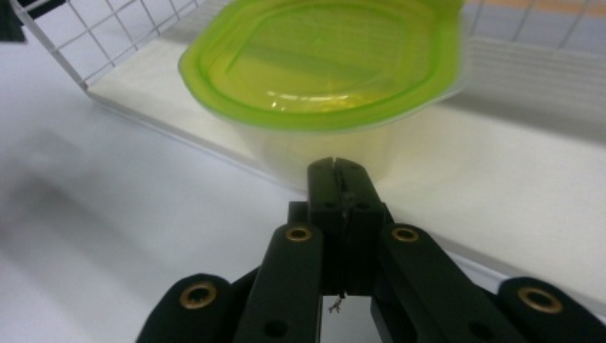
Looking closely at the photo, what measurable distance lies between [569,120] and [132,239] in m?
0.23

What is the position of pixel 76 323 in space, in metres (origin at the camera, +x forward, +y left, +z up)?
(0.141, 0.104, -0.070)

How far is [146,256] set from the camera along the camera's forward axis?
0.16 m

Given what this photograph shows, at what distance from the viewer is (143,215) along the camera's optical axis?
17.3cm

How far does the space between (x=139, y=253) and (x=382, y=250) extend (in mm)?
136

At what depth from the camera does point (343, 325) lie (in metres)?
0.13

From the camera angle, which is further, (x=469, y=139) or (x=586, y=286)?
(x=469, y=139)

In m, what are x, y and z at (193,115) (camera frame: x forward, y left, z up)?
(0.199, 0.070, 0.036)

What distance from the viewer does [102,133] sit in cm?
22.0

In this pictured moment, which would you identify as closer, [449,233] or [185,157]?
[449,233]

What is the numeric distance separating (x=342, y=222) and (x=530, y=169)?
0.12 metres

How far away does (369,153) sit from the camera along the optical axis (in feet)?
0.53

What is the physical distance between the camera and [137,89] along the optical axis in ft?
0.73

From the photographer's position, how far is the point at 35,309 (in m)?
0.15

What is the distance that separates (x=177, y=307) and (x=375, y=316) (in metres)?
0.05

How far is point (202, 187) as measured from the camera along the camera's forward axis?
18.0cm

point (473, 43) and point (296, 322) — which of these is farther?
point (473, 43)
